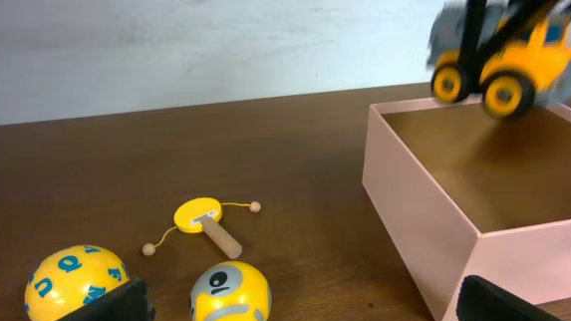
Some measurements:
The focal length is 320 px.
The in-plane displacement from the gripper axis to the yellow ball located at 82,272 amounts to 15.7 centimetres to the left and 8.4 centimetres down.
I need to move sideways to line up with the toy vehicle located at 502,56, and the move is 13.2 centimetres to the right.
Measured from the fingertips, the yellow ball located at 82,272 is 20.5 centimetres away.
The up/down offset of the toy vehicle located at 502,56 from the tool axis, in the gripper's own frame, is 5.2 centimetres up.
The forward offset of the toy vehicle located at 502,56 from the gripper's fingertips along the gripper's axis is 16.1 centimetres.
